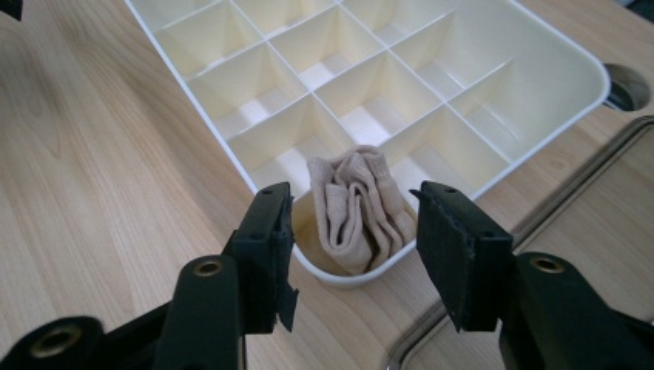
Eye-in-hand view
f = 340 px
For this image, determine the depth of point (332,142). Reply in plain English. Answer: Depth: 248 mm.
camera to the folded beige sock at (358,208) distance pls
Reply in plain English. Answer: Around 190 mm.
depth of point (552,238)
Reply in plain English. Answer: Around 226 mm.
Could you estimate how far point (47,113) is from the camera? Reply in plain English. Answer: I'd say 279 mm.
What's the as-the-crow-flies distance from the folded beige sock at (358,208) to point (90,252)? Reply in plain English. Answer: Close to 188 mm.
